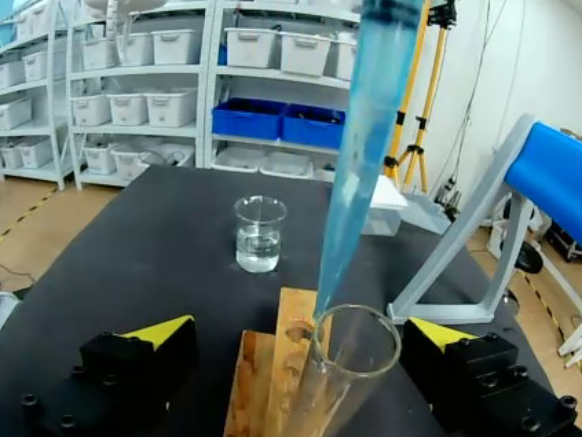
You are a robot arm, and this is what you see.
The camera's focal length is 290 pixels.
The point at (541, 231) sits 2.041 meters from the camera.
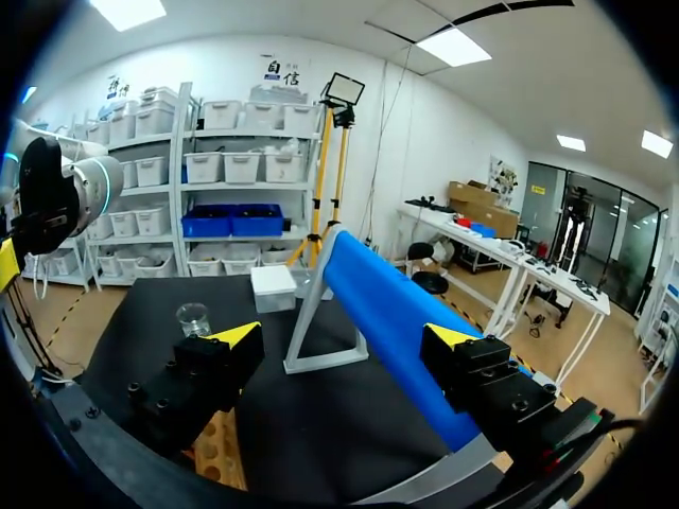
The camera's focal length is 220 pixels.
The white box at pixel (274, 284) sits 0.525 meters from the camera.
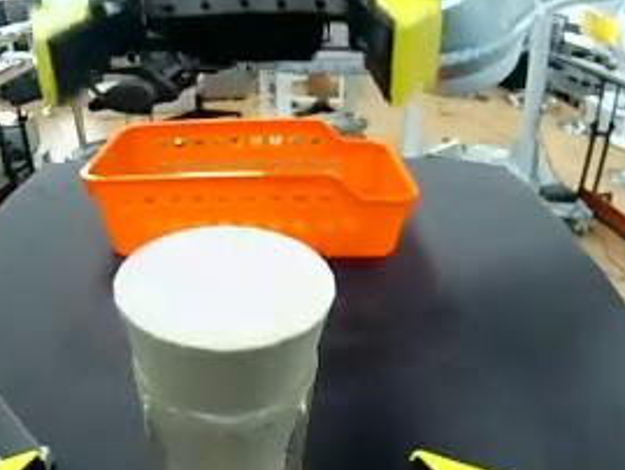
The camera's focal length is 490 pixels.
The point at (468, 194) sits 0.590 meters from the camera.
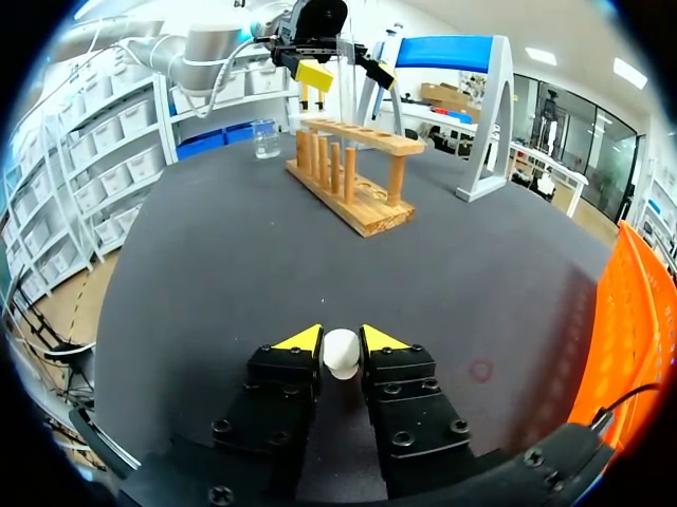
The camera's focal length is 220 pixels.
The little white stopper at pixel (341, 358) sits 0.088 meters from the camera.
